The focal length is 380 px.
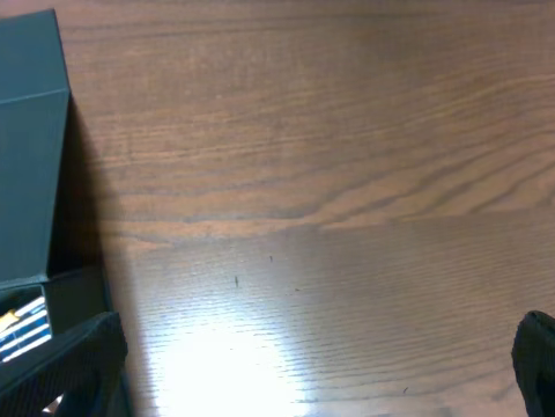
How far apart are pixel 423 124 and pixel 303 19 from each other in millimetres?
150

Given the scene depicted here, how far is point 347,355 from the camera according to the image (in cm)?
35.1

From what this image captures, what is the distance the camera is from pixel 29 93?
369mm

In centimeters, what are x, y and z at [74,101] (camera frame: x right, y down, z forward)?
(-19.1, -10.1, 36.5)

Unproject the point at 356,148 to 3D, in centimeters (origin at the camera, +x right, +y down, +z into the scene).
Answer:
(7.5, -5.6, 34.8)

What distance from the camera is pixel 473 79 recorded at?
13.37 inches

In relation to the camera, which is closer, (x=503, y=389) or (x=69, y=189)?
(x=503, y=389)

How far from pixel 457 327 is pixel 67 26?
466 mm

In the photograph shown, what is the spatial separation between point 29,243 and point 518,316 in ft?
1.400

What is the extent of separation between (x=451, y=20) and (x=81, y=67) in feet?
1.155

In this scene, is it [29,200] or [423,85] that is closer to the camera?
[29,200]

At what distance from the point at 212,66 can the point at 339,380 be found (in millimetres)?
319

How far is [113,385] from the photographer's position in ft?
0.258

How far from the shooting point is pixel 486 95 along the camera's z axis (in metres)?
0.339

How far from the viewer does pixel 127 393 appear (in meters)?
0.086

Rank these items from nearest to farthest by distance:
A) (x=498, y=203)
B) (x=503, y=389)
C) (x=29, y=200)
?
(x=503, y=389) → (x=29, y=200) → (x=498, y=203)

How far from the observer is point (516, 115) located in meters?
0.337

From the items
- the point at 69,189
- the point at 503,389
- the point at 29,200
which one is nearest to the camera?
the point at 503,389

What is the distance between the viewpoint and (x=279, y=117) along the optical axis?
352 millimetres

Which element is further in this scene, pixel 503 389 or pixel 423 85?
pixel 423 85

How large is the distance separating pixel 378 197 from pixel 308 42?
160mm

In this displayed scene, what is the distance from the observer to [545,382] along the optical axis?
0.069 meters

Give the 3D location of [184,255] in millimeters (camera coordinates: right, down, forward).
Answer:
(-87, 44, 360)
